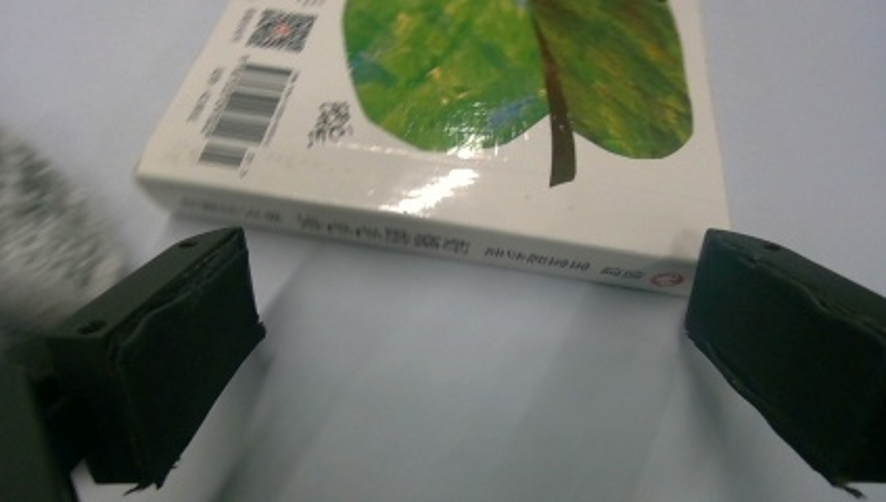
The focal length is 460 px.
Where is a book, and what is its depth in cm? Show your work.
Location: (477, 130)
Edges: (147, 147), (717, 147)
Apparent size = 717 − 147 = 570 px
True size ≈ 13.2 cm
Distance from the camera = focal length × true size / apparent size = 460 × 13.2 / 570 = 10.7 cm
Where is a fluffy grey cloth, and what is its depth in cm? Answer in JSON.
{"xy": [59, 249], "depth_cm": 9.9}
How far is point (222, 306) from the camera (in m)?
0.075
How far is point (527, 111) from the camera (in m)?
0.111
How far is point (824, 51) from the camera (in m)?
0.140
